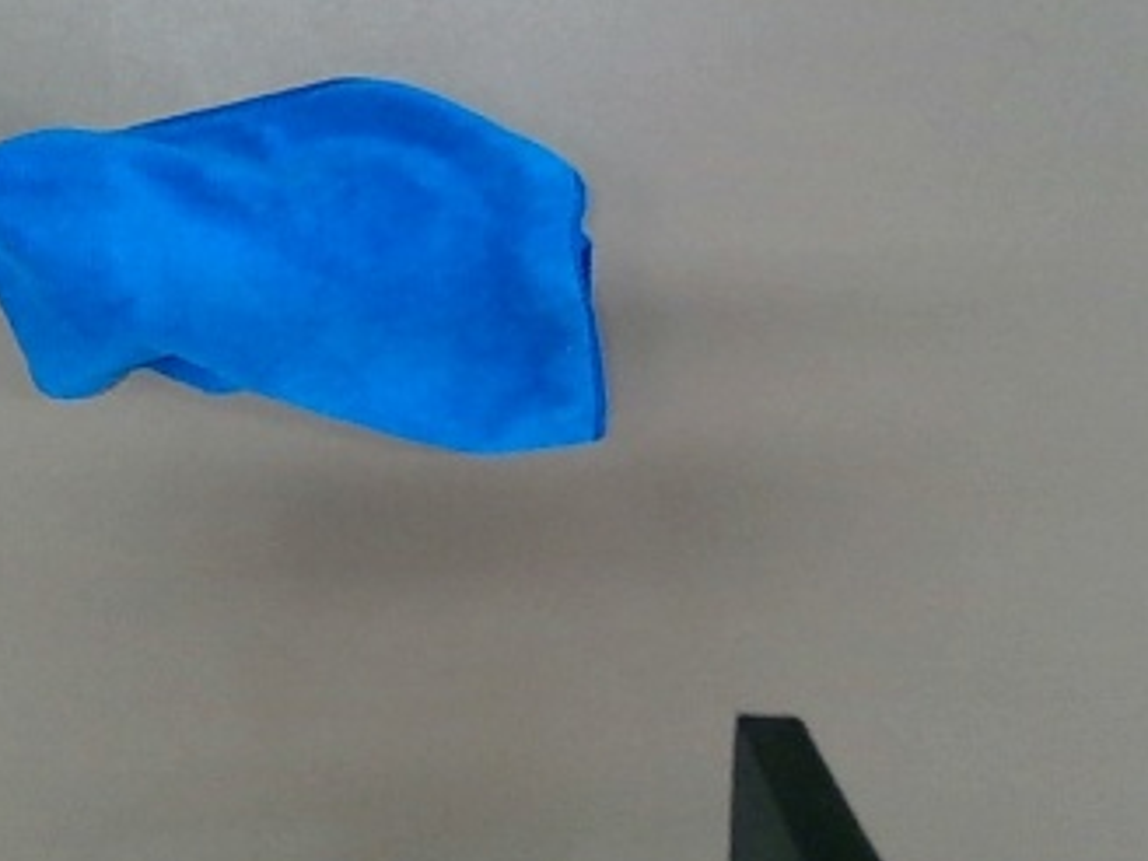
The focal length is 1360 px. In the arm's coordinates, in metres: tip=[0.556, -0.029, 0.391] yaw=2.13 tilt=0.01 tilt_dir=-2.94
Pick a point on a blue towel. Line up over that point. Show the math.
Blue towel: at (351, 250)
Spot straight below the gripper: (395, 297)
Offset right in the picture ≈ -0.017 m
Offset up in the picture ≈ 0.019 m
Picture right, in the arm's axes = (cos(yaw), sin(yaw)) = (cos(2.13), sin(2.13)) = (-0.531, 0.848)
Picture up, in the arm's axes = (-sin(yaw), cos(yaw)) = (-0.848, -0.531)
Move = offset right × picture right + offset up × picture up = -0.017 × (-0.531, 0.848) + 0.019 × (-0.848, -0.531) = (-0.007, -0.025) m
New position = tip + move = (0.556, -0.029) + (-0.007, -0.025) = (0.549, -0.054) m
Distance to move = √((-0.007)² + (-0.025)²) = 0.026 m
Already lined up (within 0.02 m)? 0.026 ≥ 0.02, so no
